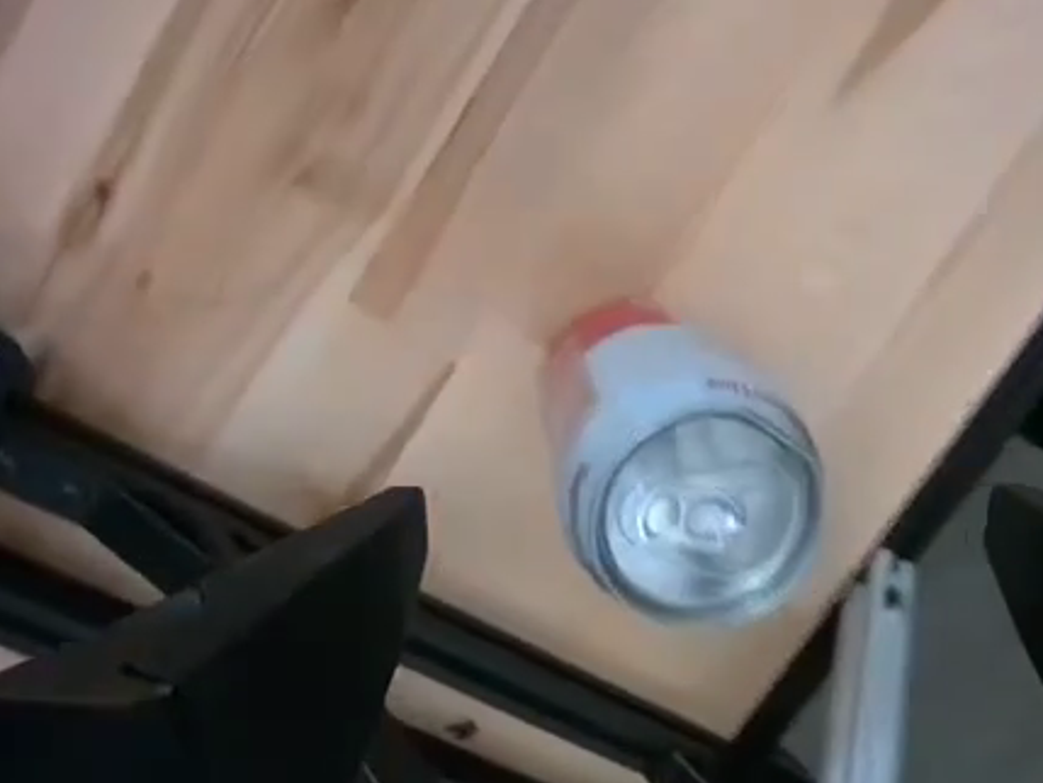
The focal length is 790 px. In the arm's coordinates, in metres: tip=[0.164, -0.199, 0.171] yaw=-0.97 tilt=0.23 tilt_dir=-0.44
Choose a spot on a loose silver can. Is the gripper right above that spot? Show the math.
Loose silver can: pixel (686, 489)
Spot straight below the gripper: (616, 384)
Offset right in the image ≈ 0.013 m
Offset up in the image ≈ -0.021 m
Image right, in the arm's axes = (cos(yaw), sin(yaw)) = (cos(-0.97), sin(-0.97)) = (0.565, -0.825)
Image up, in the arm's axes = (-sin(yaw), cos(yaw)) = (0.825, 0.565)
Move = offset right × image right + offset up × image up = 0.013 × (0.565, -0.825) + (-0.021) × (0.825, 0.565) = (-0.010, -0.023) m
Goal = tip + move = (0.164, -0.199) + (-0.010, -0.023) = (0.154, -0.222) m
Distance to move = √((-0.010)² + (-0.023)²) = 0.025 m
Lined up (within 0.02 m)? 0.025 ≥ 0.02, so no
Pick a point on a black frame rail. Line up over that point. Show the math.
Black frame rail: pixel (1005, 412)
Spot straight below the gripper: (616, 384)
Offset right in the image ≈ 0.186 m
Offset up in the image ≈ -0.046 m
Image right, in the arm's axes = (cos(yaw), sin(yaw)) = (cos(-0.97), sin(-0.97)) = (0.565, -0.825)
Image up, in the arm's axes = (-sin(yaw), cos(yaw)) = (0.825, 0.565)
Move = offset right × image right + offset up × image up = 0.186 × (0.565, -0.825) + (-0.046) × (0.825, 0.565) = (0.067, -0.179) m
Goal = tip + move = (0.164, -0.199) + (0.067, -0.179) = (0.231, -0.378) m
Distance to move = √(0.067² + (-0.179)²) = 0.191 m
Lined up to begin with (within 0.02 m)? 0.191 ≥ 0.02, so no
